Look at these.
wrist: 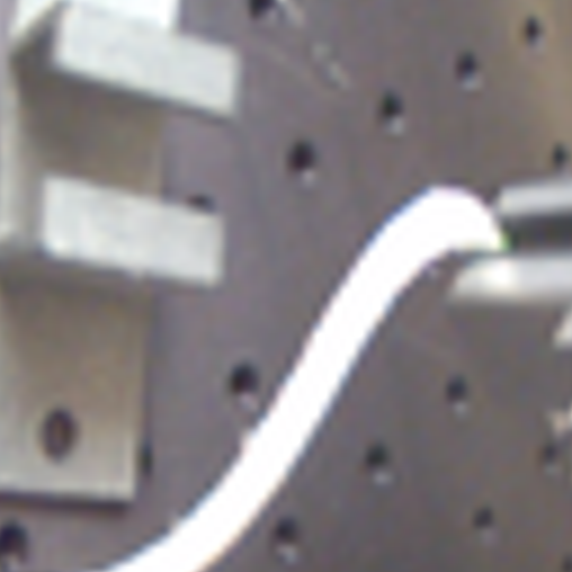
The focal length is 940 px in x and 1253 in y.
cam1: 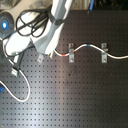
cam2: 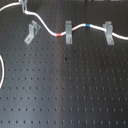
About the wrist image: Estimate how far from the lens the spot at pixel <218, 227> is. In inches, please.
5.5 inches.
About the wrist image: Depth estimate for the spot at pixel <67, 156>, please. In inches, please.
6.0 inches.
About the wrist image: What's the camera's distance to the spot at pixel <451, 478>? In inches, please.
8.0 inches.
